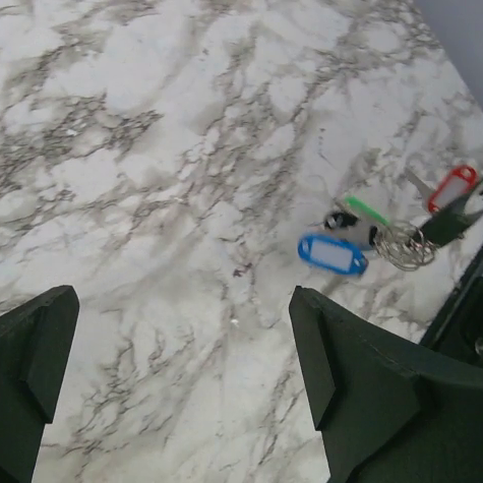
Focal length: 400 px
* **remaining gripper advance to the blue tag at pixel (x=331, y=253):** 18.1cm.
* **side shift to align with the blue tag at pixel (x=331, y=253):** Right 14.3cm.
